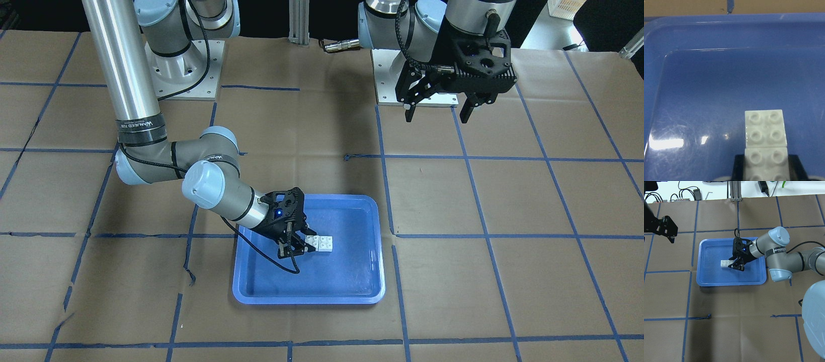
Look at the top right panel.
<question>Distance from the tray seen at (741, 20) to the spot at pixel (804, 124)?
(1) 3.7 cm (2) 12.7 cm (3) 2.0 cm (4) 6.8 cm</question>
<answer>2</answer>
<question>Estimate the extra distance from the camera to the tray seen at (741, 20) compared with the spot at pixel (679, 176).
(1) 5.4 cm (2) 17.6 cm (3) 9.8 cm</question>
<answer>1</answer>
<question>Estimate the camera's range to the spot at pixel (735, 134).
(1) 18.1 cm (2) 37.0 cm (3) 75.6 cm</question>
<answer>1</answer>
